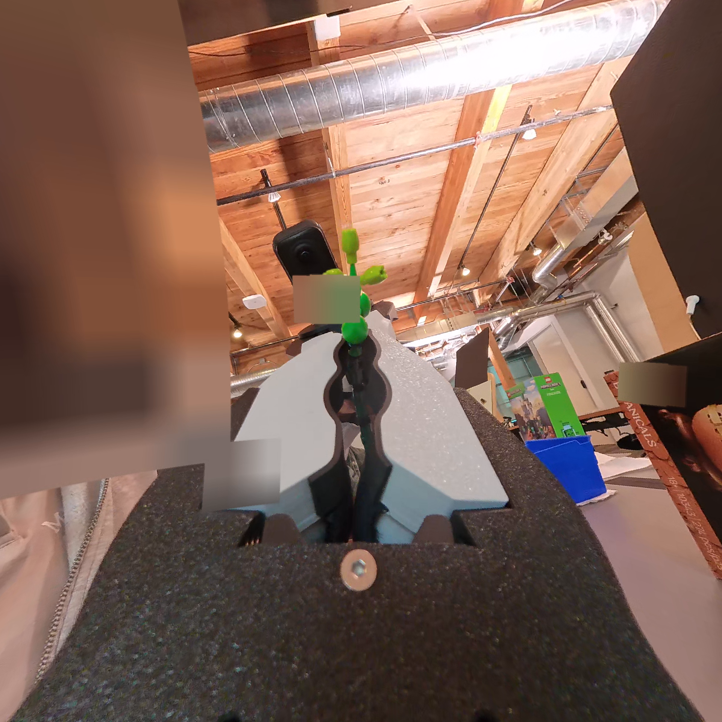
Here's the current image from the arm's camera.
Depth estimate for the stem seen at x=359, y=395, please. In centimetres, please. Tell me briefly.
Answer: The camera is 14 centimeters from the stem seen at x=359, y=395.
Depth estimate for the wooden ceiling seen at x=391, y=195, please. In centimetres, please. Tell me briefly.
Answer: The camera is 319 centimeters from the wooden ceiling seen at x=391, y=195.
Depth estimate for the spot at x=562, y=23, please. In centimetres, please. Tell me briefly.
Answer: The camera is 161 centimeters from the spot at x=562, y=23.
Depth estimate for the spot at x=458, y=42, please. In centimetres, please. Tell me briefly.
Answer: The camera is 157 centimeters from the spot at x=458, y=42.
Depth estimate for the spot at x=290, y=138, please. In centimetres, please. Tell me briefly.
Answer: The camera is 235 centimeters from the spot at x=290, y=138.
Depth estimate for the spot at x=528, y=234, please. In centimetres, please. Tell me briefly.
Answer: The camera is 400 centimeters from the spot at x=528, y=234.
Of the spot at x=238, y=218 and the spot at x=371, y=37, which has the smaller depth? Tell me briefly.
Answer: The nearer one is the spot at x=371, y=37.
